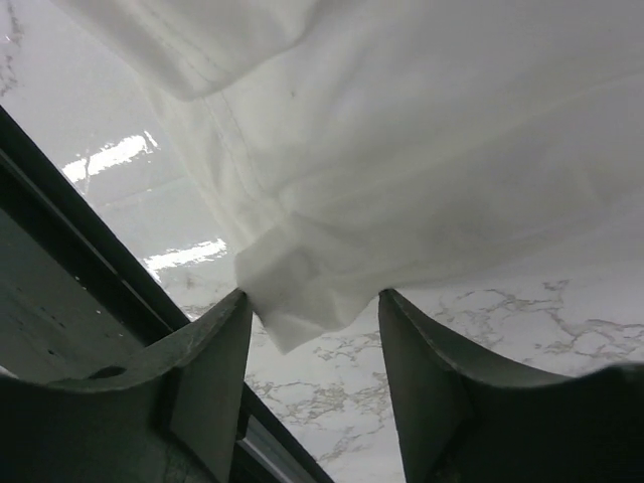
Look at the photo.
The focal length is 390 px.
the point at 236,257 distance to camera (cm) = 17.5
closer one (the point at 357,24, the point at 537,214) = point at 357,24
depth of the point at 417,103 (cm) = 12.2
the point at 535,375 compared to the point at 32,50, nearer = point at 535,375
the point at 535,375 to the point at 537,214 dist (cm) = 8.8
